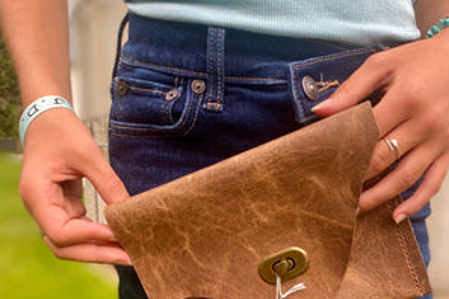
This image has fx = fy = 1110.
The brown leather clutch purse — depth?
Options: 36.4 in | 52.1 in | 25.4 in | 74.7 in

36.4 in

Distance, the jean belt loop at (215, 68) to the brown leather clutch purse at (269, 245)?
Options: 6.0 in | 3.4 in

6.0 in

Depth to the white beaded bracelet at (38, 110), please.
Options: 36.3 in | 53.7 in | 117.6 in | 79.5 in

36.3 in

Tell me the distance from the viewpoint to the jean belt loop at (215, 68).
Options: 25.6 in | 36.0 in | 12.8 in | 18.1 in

36.0 in

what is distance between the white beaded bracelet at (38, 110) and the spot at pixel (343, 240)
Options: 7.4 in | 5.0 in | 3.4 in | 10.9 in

10.9 in

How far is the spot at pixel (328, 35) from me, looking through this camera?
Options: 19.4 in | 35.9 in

35.9 in

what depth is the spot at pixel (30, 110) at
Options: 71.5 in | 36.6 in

36.6 in

